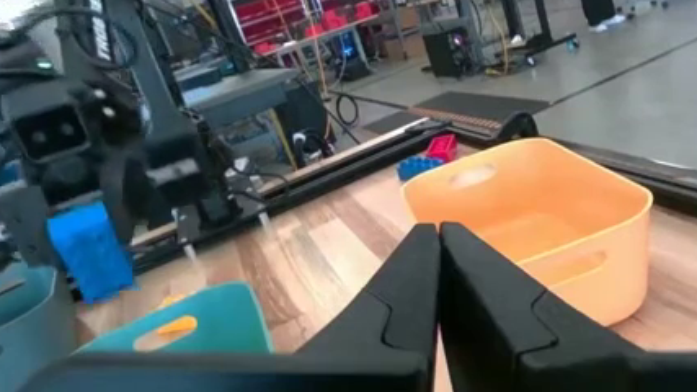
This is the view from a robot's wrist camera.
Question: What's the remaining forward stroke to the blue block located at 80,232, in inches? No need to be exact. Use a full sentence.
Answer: In the gripper's forward direction, the gap from the tips to the blue block located at 80,232 measures 8 in.

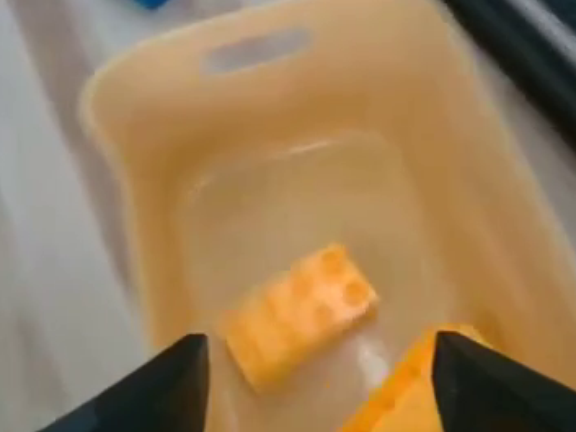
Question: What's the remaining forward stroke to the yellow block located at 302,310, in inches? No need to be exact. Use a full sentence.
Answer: In the gripper's forward direction, the gap from the tips to the yellow block located at 302,310 measures 4 in.

